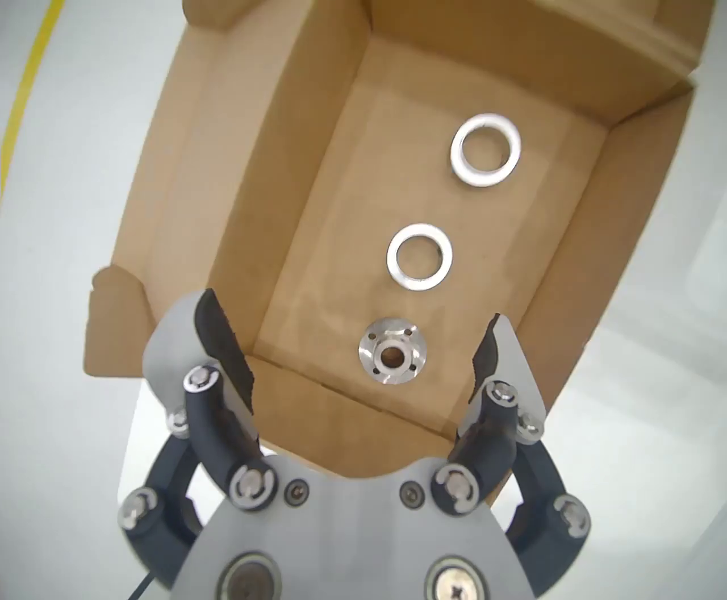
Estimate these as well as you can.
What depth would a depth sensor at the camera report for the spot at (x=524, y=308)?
Roughly 21.3 centimeters.

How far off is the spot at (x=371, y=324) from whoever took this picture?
Roughly 23.0 centimeters.

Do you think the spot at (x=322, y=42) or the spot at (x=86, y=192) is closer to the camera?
The spot at (x=322, y=42).

